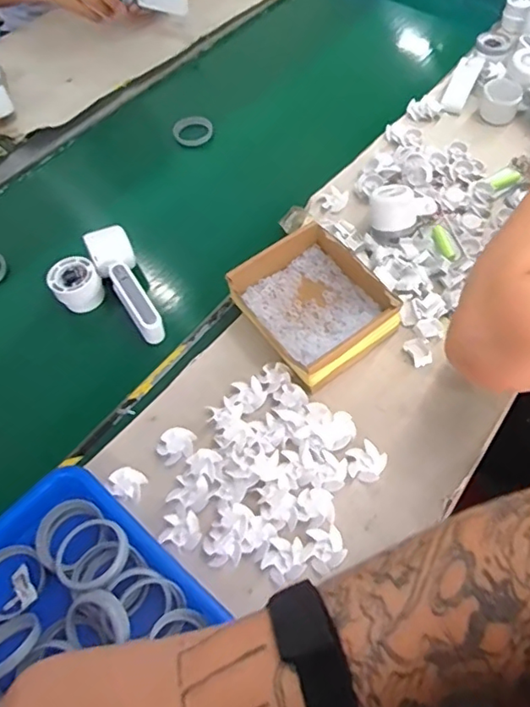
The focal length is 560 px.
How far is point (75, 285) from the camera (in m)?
0.67
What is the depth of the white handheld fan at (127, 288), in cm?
68.4
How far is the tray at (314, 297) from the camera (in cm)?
65.2
